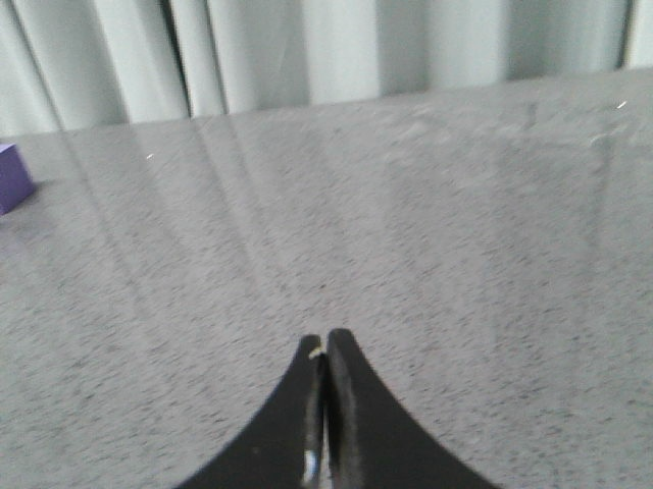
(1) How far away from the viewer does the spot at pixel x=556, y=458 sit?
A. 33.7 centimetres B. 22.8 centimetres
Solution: B. 22.8 centimetres
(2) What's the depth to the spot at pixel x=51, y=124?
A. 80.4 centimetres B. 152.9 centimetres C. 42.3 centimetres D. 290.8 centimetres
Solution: A. 80.4 centimetres
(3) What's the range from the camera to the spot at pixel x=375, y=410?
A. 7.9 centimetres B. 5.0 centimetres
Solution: A. 7.9 centimetres
